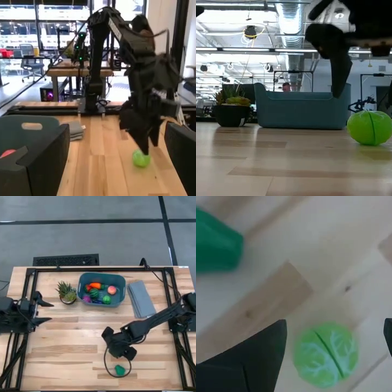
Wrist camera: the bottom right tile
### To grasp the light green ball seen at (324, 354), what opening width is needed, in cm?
4.8 cm

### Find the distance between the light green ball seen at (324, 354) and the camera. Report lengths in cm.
12.2 cm

